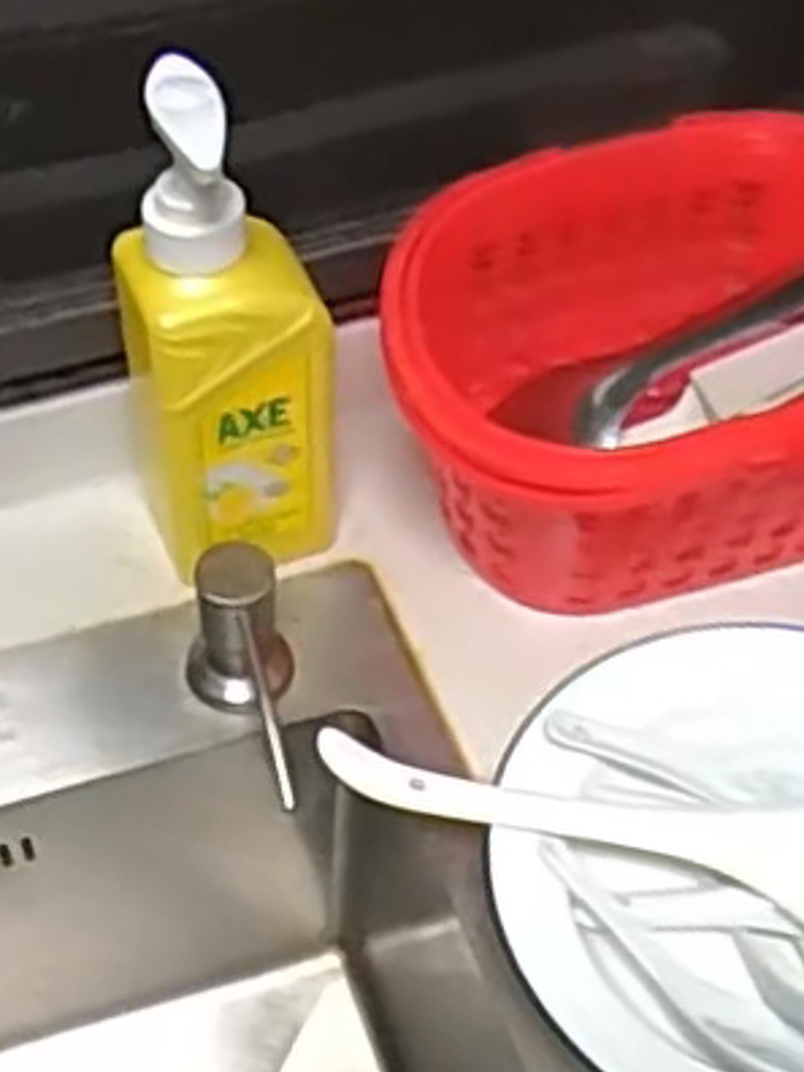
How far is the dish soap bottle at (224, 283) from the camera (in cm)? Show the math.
Endpoints: (186, 54), (259, 546)
Real span: about 18.1 cm
Span in pixels = sqrt((259 - 186)^2 + (546 - 54)^2) = 497 px
Focal length: about 1550 px
Depth = focal length * real span / span in pixels = 1550 * 18.1 / 497 = 56.4 cm
